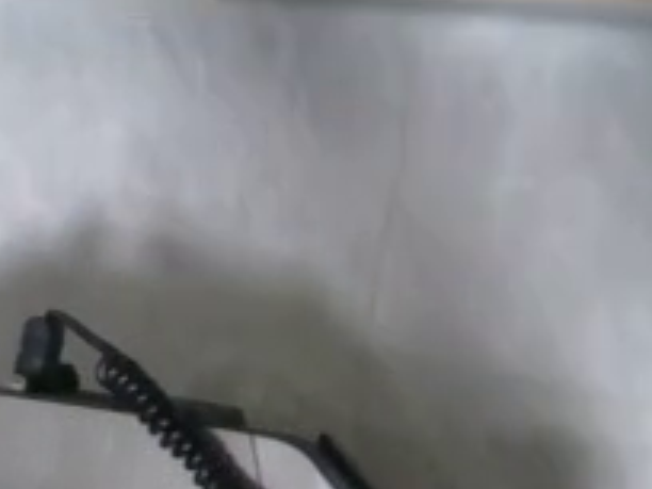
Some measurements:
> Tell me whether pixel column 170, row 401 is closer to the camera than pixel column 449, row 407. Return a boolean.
True
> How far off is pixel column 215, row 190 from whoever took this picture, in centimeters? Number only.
82.5
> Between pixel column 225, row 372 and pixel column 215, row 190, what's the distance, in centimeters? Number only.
14.3
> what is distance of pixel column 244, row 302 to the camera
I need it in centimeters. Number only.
80.8
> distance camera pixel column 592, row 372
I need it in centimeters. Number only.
74.8
